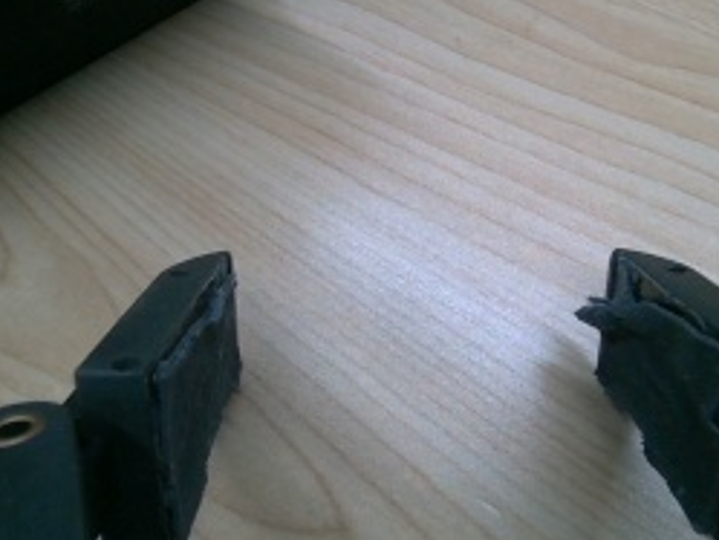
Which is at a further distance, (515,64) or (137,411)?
(515,64)

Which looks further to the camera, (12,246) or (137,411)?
(12,246)

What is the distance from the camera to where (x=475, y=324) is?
11.2cm

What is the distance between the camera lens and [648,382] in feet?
0.265

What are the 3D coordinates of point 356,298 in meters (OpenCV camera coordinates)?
(0.000, 0.005, 0.114)

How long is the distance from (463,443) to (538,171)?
0.059 meters

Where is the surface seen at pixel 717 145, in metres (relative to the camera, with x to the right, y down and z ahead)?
(0.077, -0.027, 0.132)

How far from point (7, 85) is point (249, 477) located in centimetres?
9.3

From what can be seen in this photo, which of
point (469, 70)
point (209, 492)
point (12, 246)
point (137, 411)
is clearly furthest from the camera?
point (469, 70)

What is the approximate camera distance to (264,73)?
0.464ft

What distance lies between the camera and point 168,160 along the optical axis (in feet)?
0.424

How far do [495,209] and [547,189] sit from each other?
1.2cm

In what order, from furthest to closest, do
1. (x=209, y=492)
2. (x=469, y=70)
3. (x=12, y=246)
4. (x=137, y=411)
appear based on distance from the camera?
(x=469, y=70) → (x=12, y=246) → (x=209, y=492) → (x=137, y=411)

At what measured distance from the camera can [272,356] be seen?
109mm

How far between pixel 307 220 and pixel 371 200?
13 mm

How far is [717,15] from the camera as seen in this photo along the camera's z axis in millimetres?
152

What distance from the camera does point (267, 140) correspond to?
0.434 ft

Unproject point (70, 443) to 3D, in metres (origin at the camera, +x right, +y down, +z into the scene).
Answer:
(-0.026, 0.016, 0.058)

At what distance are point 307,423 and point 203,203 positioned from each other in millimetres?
49

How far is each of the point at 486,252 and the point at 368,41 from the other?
0.062 meters

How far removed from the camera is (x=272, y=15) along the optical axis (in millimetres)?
151

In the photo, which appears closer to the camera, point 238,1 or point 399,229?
point 399,229

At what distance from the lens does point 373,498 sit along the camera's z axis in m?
0.098
